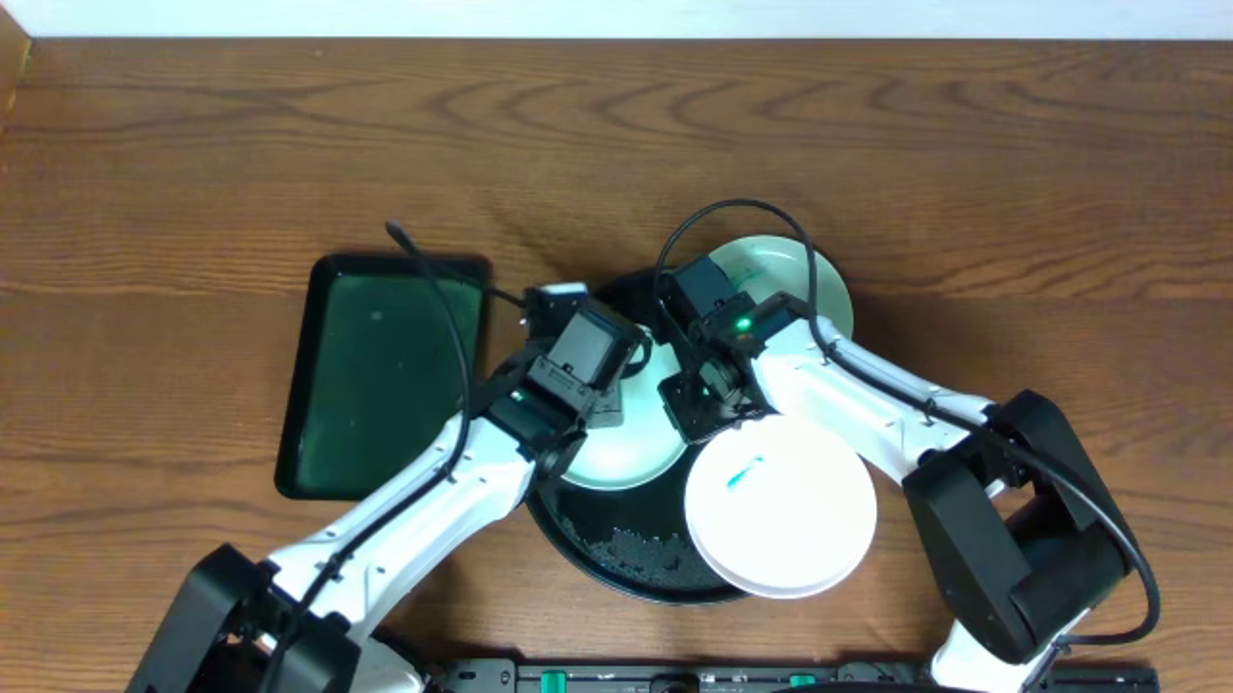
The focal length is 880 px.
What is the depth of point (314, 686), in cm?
41.3
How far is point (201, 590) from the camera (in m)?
0.43
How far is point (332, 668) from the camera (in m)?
0.42
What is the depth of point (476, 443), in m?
0.57
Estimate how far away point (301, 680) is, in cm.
41.5
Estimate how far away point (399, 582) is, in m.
0.49
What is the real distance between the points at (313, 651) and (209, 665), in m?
0.08
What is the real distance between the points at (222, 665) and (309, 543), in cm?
7.6
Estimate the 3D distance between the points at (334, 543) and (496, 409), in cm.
15.6
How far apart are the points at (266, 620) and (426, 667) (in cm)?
27.0
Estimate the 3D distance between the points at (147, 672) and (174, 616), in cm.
3.4
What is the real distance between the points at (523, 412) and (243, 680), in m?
0.23
